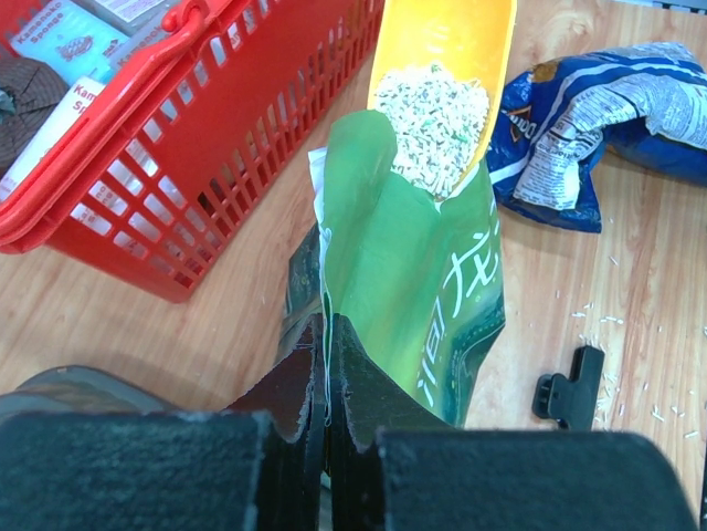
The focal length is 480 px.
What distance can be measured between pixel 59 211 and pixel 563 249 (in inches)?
15.68

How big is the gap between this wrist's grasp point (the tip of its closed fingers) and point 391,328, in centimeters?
3.6

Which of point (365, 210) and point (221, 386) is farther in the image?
point (221, 386)

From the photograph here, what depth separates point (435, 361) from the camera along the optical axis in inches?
9.32

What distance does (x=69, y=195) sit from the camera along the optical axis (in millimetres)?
225

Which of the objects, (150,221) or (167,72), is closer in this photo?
(167,72)

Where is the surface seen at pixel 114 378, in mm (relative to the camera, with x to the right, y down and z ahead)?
(-178, 84, 346)

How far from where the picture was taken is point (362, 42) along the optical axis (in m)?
0.485

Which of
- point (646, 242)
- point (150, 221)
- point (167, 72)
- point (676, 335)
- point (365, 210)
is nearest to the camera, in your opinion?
point (365, 210)

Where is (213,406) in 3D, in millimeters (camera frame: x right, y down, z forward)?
(-120, 121, 403)

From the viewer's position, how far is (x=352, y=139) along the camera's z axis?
0.166 meters

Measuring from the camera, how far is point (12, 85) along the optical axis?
0.385 metres

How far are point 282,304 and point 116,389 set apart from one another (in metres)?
0.154

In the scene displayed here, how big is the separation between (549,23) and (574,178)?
0.844 ft

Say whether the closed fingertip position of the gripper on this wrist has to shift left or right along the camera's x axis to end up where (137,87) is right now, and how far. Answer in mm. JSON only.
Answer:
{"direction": "left", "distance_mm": 97}

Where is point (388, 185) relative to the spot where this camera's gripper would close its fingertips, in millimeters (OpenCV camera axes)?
(22, -51, 42)

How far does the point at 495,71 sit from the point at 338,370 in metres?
0.172

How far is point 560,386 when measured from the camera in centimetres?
38.1

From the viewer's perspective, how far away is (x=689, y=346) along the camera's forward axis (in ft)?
1.325

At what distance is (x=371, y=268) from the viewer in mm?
169

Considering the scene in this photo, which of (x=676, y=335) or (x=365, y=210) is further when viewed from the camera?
(x=676, y=335)

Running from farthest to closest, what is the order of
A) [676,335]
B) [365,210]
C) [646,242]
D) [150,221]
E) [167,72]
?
1. [646,242]
2. [676,335]
3. [150,221]
4. [167,72]
5. [365,210]

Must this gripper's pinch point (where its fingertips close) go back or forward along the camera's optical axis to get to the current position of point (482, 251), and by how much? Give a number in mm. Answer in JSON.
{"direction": "forward", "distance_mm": 97}

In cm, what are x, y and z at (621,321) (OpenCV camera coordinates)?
(22.8, 4.8, 41.5)

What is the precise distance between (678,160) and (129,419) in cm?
49.1

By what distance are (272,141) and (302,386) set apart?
360 mm

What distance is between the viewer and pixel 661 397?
0.390 meters
